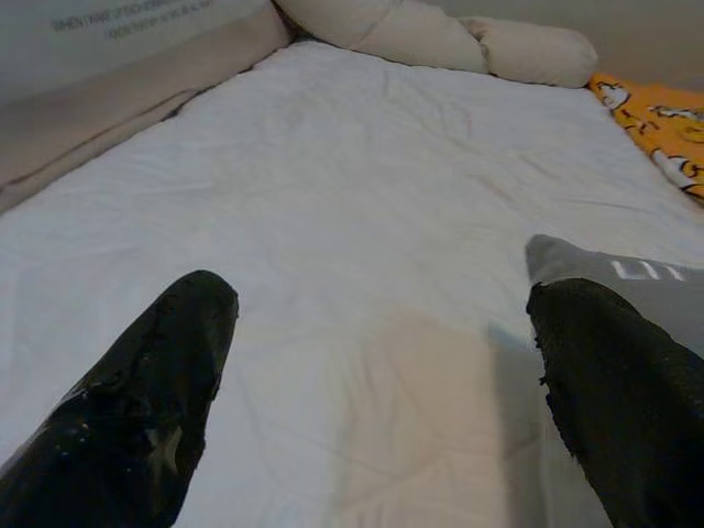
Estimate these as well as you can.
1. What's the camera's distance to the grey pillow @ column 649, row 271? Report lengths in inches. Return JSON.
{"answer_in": 10.1}
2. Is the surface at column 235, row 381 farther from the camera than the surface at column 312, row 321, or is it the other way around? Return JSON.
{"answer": "surface at column 312, row 321"}
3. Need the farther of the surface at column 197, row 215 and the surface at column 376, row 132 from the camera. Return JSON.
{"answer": "surface at column 376, row 132"}
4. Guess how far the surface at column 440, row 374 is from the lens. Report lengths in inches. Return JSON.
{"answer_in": 12.7}
